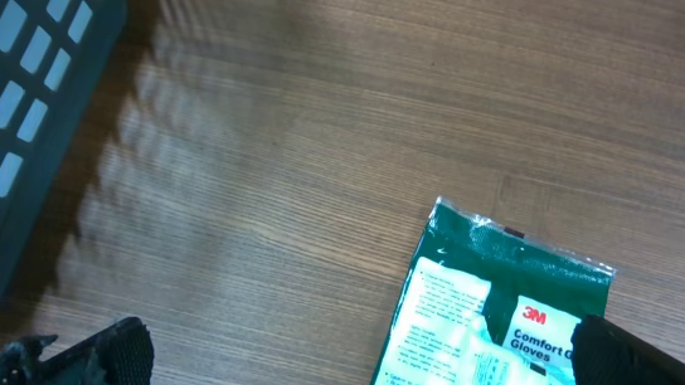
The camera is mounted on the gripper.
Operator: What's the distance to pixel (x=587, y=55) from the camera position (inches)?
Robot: 12.8 in
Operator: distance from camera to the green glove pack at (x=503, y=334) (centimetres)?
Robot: 26.0 cm
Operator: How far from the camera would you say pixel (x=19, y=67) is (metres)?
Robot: 0.239 m
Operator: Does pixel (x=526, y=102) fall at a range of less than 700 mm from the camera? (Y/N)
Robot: Y
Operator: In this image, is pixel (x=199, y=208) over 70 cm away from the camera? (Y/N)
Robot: N
